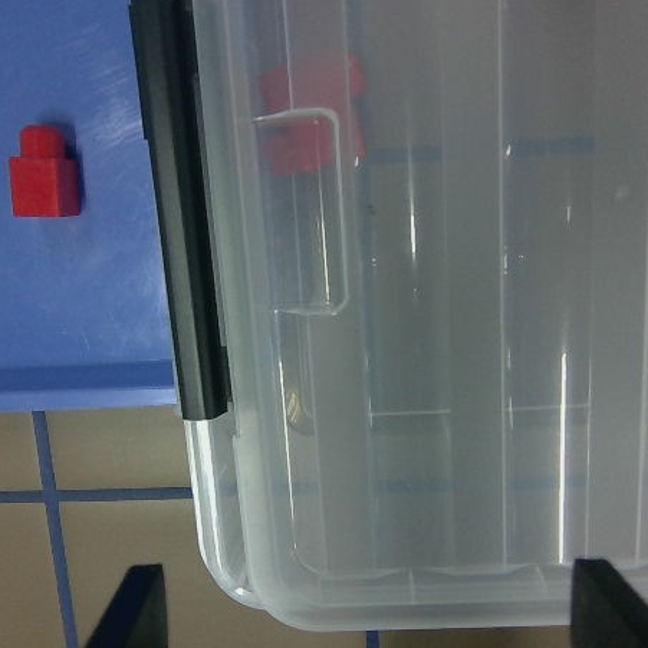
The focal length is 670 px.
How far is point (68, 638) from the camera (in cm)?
53.4
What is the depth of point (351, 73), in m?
0.421
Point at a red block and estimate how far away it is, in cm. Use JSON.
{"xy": [43, 171], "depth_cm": 42.0}
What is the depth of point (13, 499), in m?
0.507
